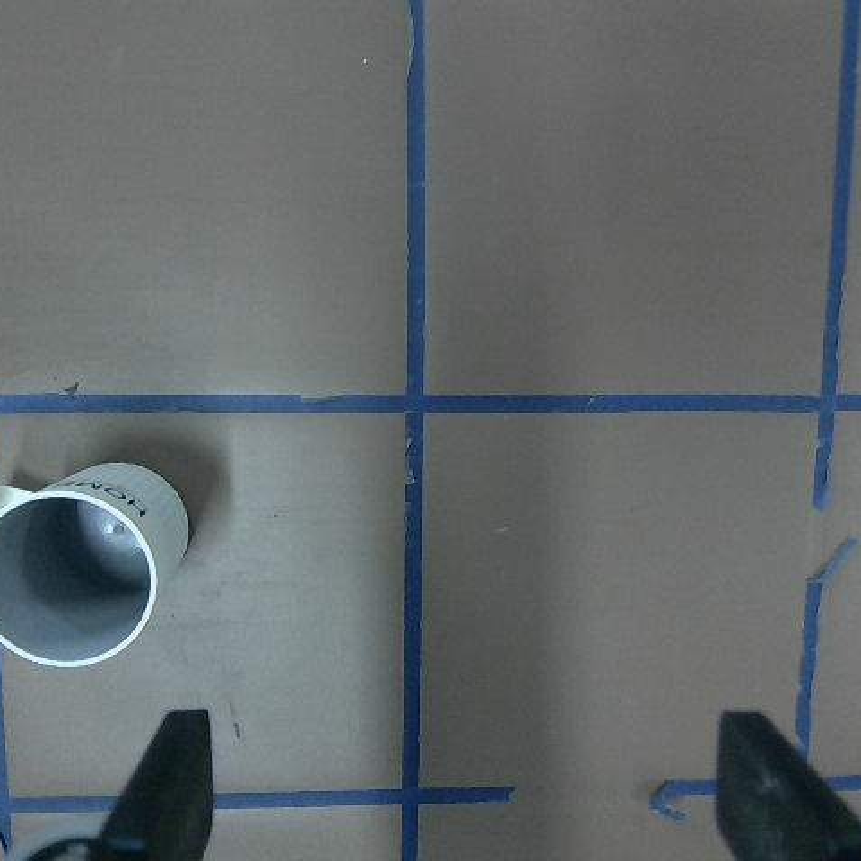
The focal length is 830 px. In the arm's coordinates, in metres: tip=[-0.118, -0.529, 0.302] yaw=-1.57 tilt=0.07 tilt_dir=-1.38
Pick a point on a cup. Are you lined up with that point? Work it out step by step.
Cup: pixel (69, 560)
Spot straight below the gripper: (384, 480)
Error right in the image ≈ -0.178 m
Error up in the image ≈ -0.040 m
Image right, in the arm's axes = (cos(yaw), sin(yaw)) = (cos(-1.57), sin(-1.57)) = (0.001, -1.000)
Image up, in the arm's axes = (-sin(yaw), cos(yaw)) = (1.000, 0.001)
Move = error right × image right + error up × image up = -0.178 × (0.001, -1.000) + (-0.040) × (1.000, 0.001) = (-0.040, 0.178) m
New position = tip + move = (-0.118, -0.529) + (-0.040, 0.178) = (-0.158, -0.351) m
Length of the move = √((-0.040)² + 0.178²) = 0.182 m
Lined up (within 0.02 m)? 0.182 ≥ 0.02, so no
